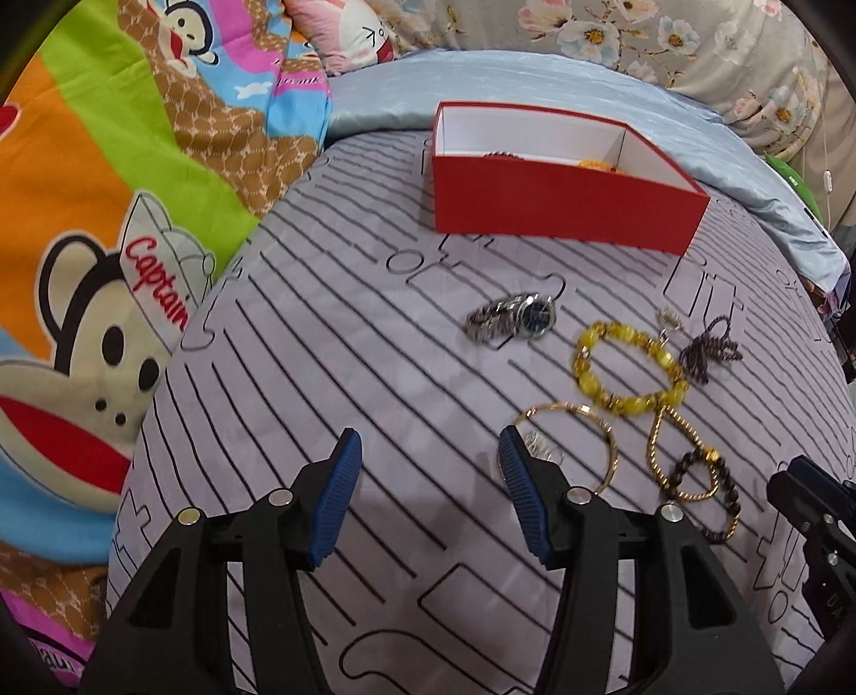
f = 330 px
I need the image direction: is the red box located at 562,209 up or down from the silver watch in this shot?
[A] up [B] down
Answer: [A]
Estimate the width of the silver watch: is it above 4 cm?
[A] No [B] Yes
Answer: [A]
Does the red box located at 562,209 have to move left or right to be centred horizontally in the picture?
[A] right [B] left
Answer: [B]
